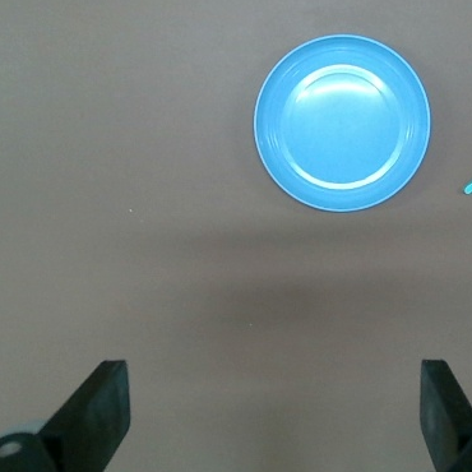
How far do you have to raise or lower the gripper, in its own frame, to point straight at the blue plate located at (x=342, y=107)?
11.4 cm up
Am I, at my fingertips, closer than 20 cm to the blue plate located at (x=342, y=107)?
no
